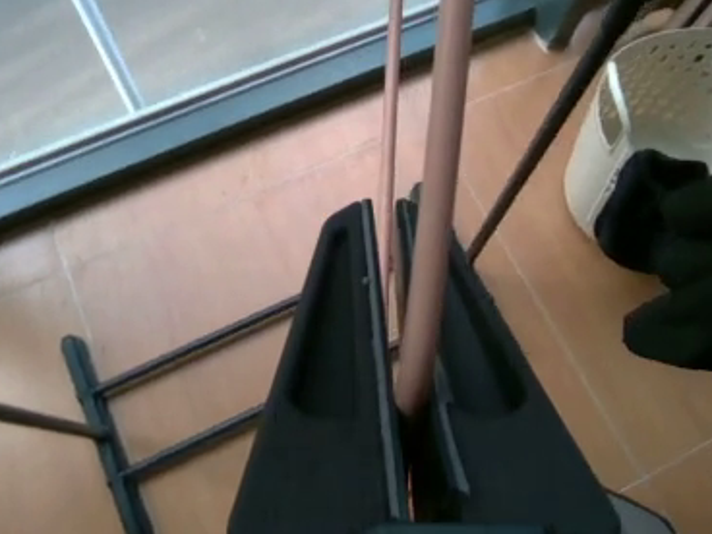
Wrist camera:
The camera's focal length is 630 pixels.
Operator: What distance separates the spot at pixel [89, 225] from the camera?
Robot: 1.26 metres
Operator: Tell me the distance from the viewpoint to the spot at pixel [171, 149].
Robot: 1.28 metres
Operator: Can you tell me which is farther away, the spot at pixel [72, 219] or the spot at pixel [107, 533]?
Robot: the spot at pixel [72, 219]
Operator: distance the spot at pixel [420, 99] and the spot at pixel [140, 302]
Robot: 0.73 metres
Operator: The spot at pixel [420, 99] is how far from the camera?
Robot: 1.38 metres
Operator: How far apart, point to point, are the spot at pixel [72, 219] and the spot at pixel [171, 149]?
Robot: 0.25 metres
